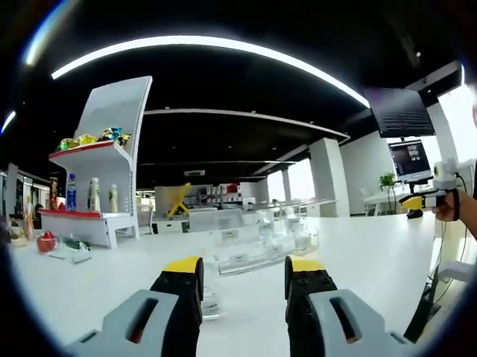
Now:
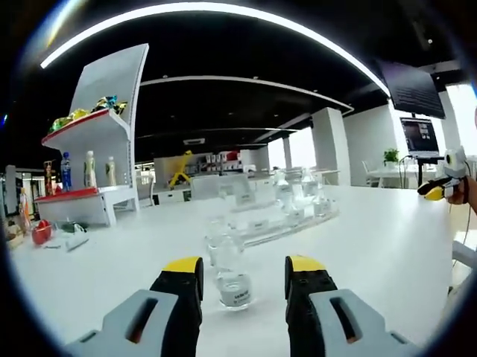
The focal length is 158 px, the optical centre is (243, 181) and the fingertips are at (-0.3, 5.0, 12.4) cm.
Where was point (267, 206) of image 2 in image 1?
[252, 241]
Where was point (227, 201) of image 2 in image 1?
[224, 233]
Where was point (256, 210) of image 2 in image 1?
[243, 243]
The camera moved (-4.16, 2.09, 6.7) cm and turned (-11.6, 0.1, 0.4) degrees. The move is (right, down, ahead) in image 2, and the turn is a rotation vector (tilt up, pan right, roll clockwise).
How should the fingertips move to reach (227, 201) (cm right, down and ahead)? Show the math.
In image 1: (224, 233)
Lens distortion: too large to triangulate
Estimated depth ≈ 38.3 cm
Right of the camera ≈ -3.9 cm
Down from the camera ≈ 5.1 cm
Offset = (right, down, depth) − fingertips = (-3.9, 5.1, 38.3) − (-0.3, 5.0, 12.4) = (-3.6, 0.1, 25.9) cm
If I closed now, would that point be between the fingertips? no
